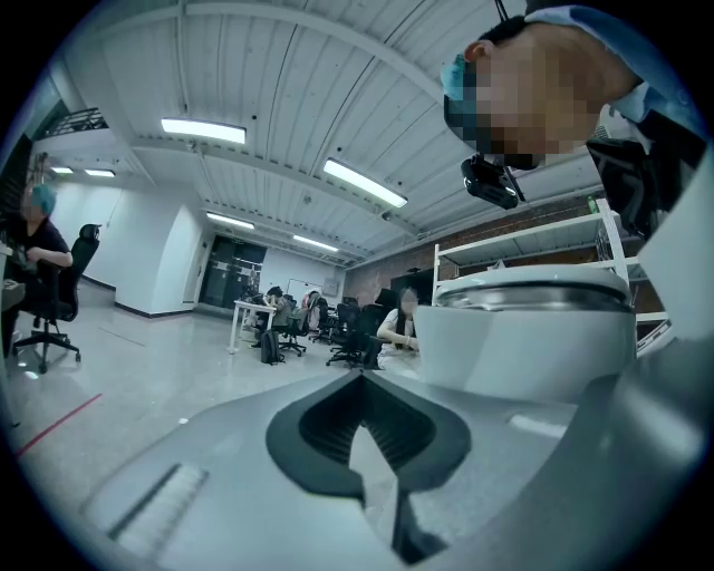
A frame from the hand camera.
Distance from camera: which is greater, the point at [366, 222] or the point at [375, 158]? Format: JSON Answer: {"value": "point at [366, 222]"}
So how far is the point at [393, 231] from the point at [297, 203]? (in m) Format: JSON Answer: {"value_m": 2.19}
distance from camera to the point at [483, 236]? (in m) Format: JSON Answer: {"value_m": 2.19}
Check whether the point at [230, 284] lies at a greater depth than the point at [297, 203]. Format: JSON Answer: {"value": true}
